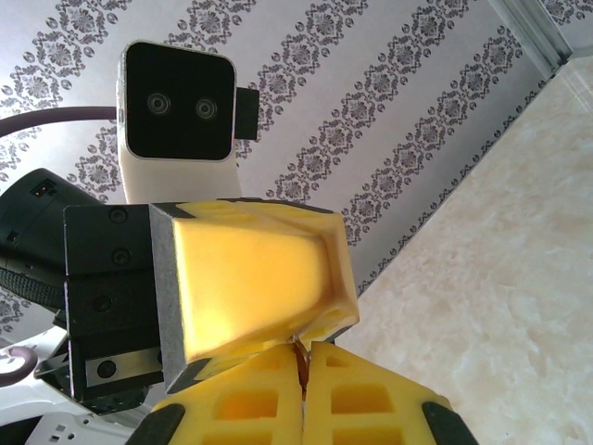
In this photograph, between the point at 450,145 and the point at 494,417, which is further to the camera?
the point at 450,145

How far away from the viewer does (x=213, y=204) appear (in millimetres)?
121

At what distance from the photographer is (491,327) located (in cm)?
41.6

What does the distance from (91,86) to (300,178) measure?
359 mm

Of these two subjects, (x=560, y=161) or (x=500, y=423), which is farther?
(x=560, y=161)

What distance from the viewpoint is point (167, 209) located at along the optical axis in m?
0.10

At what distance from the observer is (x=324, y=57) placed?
599 mm

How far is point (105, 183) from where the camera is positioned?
59.8 centimetres

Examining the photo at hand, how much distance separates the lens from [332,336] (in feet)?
0.38

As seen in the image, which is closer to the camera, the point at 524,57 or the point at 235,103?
the point at 235,103

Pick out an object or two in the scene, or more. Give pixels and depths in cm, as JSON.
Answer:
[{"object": "key", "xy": [298, 358], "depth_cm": 8.2}]

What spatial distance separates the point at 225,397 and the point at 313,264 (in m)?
0.03

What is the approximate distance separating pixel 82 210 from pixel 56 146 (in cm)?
55.4

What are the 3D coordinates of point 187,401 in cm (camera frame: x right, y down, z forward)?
(-1.9, 3.1, 6.4)

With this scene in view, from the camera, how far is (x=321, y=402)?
65mm

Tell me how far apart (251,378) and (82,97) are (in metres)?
0.61

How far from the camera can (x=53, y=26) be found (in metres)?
0.52

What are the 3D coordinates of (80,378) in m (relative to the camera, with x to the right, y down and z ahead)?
(-0.074, 0.052, 0.123)
